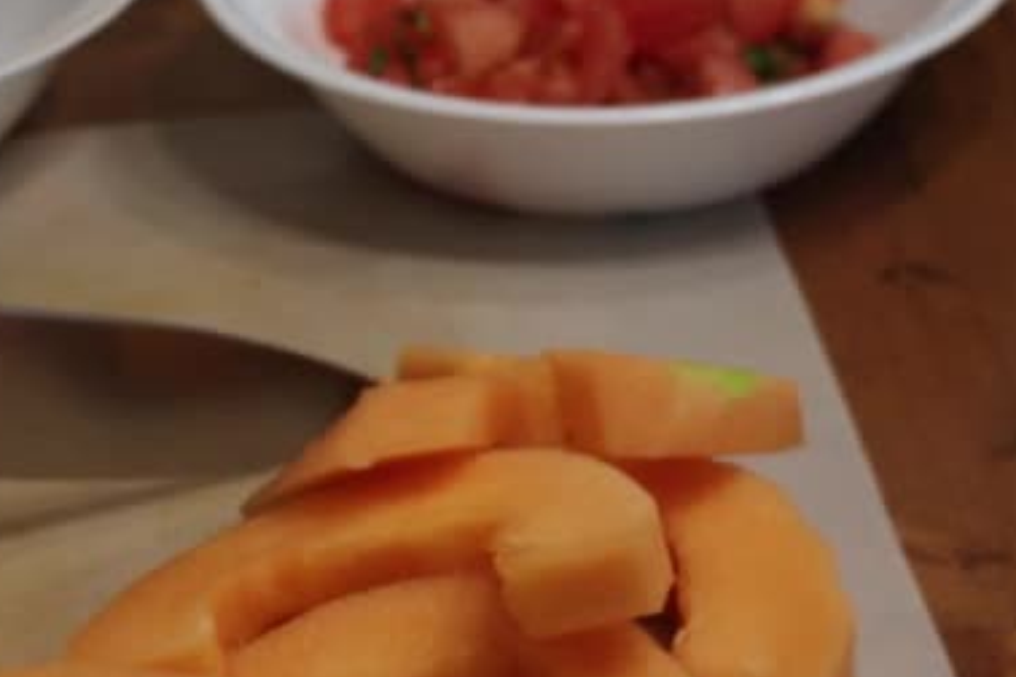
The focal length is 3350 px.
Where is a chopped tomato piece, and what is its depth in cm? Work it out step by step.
Location: (670, 12)
Edge pixels: (627, 20), (727, 1)
Apparent span = sqrt((727 - 627)^2 + (20 - 1)^2) = 102 px
Physical span: about 2.7 cm
Depth = focal length * physical span / apparent span = 3350 * 2.7 / 102 = 88.7 cm
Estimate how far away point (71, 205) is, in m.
0.91
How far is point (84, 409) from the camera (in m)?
0.77
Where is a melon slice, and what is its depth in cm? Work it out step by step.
Location: (399, 535)
Edge pixels: (71, 643), (657, 514)
Apparent span = sqrt((657 - 71)^2 + (643 - 514)^2) = 600 px
Physical span: about 12.8 cm
Depth = focal length * physical span / apparent span = 3350 * 12.8 / 600 = 71.5 cm
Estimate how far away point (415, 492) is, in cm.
72.7
